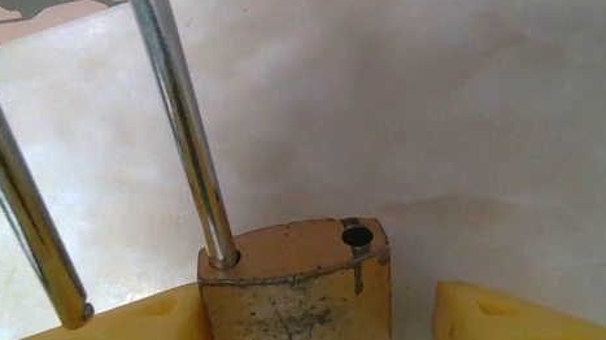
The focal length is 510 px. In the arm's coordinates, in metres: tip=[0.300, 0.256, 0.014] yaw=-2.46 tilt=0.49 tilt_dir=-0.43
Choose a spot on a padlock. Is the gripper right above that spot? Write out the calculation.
Padlock: at (295, 305)
Spot straight below the gripper: (326, 308)
Gap right in the image ≈ -0.001 m
Gap up in the image ≈ 0.006 m
Image right, in the arm's axes = (cos(yaw), sin(yaw)) = (cos(-2.46), sin(-2.46)) = (-0.777, -0.630)
Image up, in the arm's axes = (-sin(yaw), cos(yaw)) = (0.630, -0.777)
Move = gap right × image right + gap up × image up = -0.001 × (-0.777, -0.630) + 0.006 × (0.630, -0.777) = (0.005, -0.004) m
New position = tip + move = (0.300, 0.256) + (0.005, -0.004) = (0.305, 0.252) m
Distance to move = √(0.005² + (-0.004)²) = 0.006 m
Lined up (within 0.02 m)? 0.006 < 0.02, so yes
